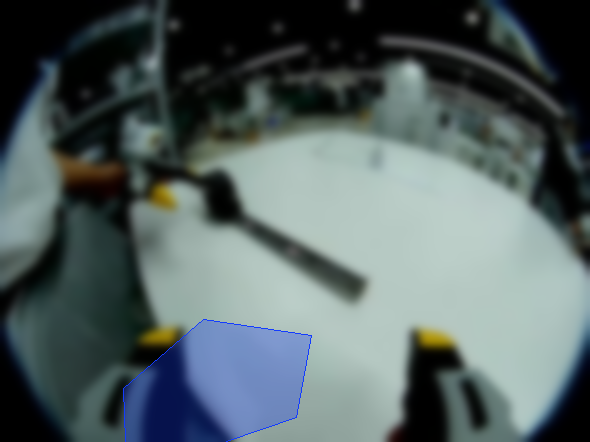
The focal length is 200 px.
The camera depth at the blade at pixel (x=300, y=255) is 24.5 cm.
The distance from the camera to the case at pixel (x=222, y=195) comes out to 30.0 cm.
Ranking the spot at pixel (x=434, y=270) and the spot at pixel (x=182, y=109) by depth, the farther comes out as the spot at pixel (x=182, y=109).
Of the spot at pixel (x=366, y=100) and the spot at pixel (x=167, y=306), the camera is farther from the spot at pixel (x=366, y=100).
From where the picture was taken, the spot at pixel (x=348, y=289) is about 19.6 cm away.
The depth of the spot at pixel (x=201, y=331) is 17.1 cm.
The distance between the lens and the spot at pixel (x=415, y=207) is 34.8 cm.
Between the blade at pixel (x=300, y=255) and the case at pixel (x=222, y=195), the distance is 16.4 cm.
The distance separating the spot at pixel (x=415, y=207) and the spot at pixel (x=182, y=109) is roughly 553.2 cm.
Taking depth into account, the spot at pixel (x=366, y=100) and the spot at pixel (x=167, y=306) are 618.0 cm apart.
